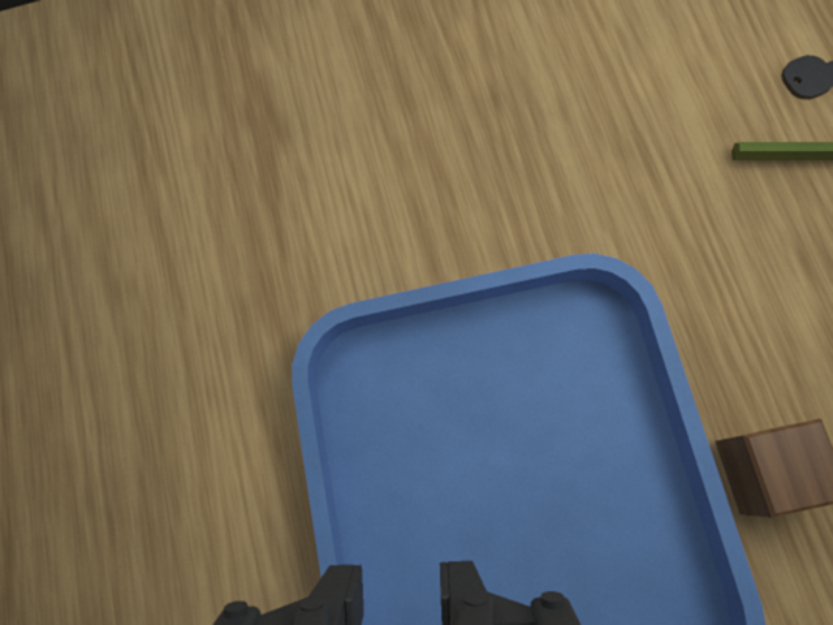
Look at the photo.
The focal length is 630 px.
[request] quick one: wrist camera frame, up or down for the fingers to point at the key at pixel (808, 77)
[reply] up
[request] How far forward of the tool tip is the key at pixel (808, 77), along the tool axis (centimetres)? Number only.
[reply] 16.3
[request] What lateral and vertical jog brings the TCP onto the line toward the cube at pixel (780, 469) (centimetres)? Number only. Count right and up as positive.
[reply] [+13.7, +0.7]
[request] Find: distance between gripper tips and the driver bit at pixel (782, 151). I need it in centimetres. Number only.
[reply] 26.5
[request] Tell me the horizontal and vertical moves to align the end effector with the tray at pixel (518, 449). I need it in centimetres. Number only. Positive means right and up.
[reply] [+4.4, +0.6]
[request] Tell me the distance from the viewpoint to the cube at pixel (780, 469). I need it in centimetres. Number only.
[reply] 23.4
